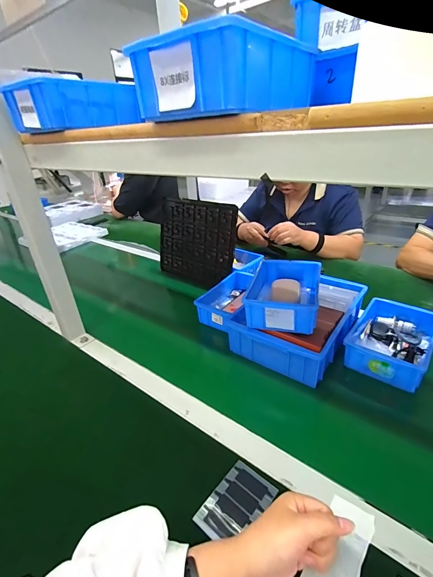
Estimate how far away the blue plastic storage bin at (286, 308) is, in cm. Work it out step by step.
Edge pixels: (242, 300), (318, 300)
Real size ≈ 15.7 cm
Apparent size = 318 - 242 = 76 px
Focal length ≈ 300 px
Distance = focal length × real size / apparent size = 300 × 15.7 / 76 = 62.0 cm
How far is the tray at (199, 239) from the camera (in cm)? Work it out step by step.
Edge pixels: (198, 200), (199, 287)
Real size ≈ 27.0 cm
Apparent size = √((199 - 198)² + (287 - 200)²) = 87 px
Distance = focal length × real size / apparent size = 300 × 27.0 / 87 = 93.1 cm
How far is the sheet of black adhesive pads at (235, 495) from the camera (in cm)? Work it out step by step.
Edge pixels: (260, 475), (209, 538)
Real size ≈ 10.5 cm
Apparent size = √((260 - 209)² + (538 - 475)²) = 81 px
Distance = focal length × real size / apparent size = 300 × 10.5 / 81 = 38.9 cm
